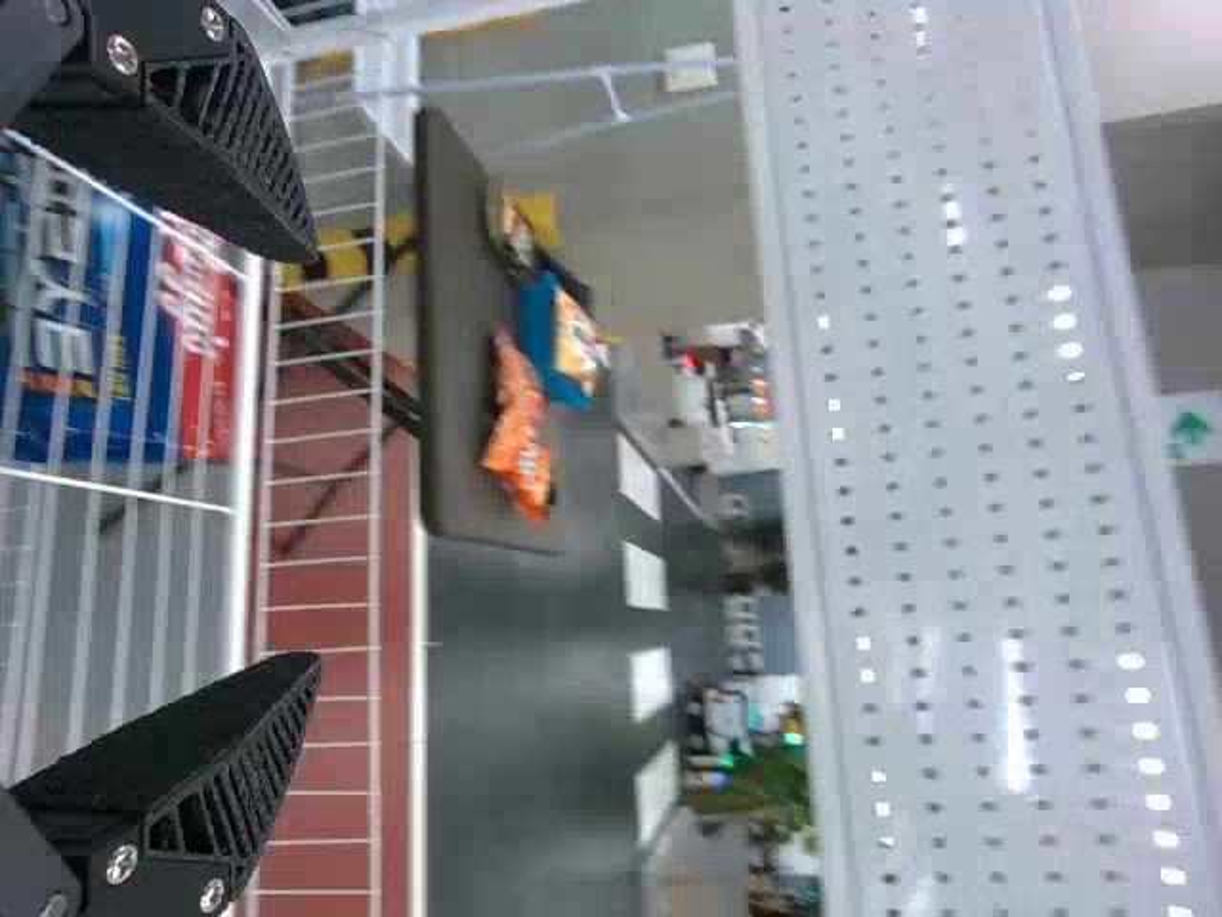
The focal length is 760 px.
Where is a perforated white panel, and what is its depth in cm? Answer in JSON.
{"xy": [974, 459], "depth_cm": 39.3}
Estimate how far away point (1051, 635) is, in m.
0.369
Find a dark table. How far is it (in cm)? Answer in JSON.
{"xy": [459, 346], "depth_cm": 131.3}
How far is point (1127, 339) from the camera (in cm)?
39.1
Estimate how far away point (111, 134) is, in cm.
9.9
